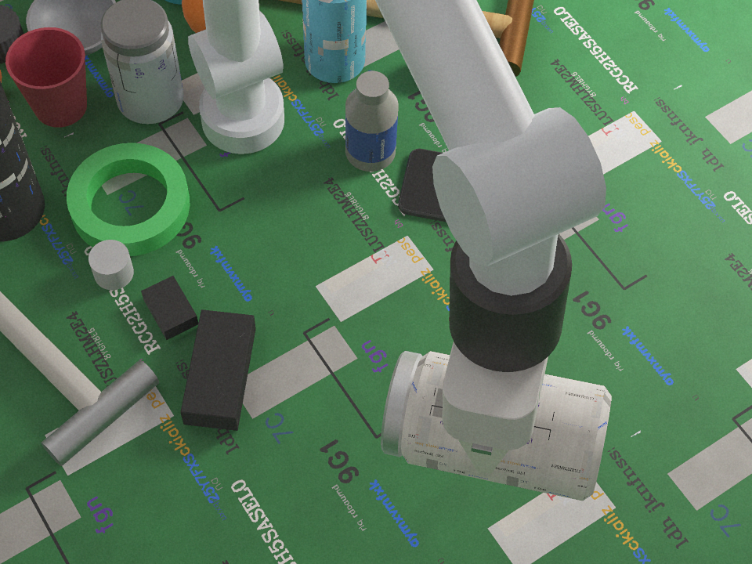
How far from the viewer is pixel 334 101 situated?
1297 millimetres

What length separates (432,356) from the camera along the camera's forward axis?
2.961 feet

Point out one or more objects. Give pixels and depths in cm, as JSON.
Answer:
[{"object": "block", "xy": [170, 307], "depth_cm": 115.8}, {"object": "cup", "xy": [48, 67], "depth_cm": 127.2}]

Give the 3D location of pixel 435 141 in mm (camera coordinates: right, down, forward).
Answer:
(59, -141, 1275)

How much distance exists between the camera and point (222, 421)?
1105 mm

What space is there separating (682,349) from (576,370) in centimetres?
10.1

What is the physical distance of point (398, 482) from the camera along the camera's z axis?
1100 millimetres

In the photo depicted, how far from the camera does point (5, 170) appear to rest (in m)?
1.124

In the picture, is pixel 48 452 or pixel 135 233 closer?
pixel 48 452

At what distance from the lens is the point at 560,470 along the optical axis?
865 mm

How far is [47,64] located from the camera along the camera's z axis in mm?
1269

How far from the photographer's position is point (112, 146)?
1.235 m

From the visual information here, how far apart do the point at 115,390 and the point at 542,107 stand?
0.517 metres

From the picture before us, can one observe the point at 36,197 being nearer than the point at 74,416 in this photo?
No

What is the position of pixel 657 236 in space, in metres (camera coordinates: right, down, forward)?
(0.271, -0.043, 1.227)

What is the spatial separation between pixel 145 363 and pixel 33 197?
0.666 ft

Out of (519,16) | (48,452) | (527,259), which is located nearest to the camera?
(527,259)

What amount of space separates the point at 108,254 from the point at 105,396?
140 mm
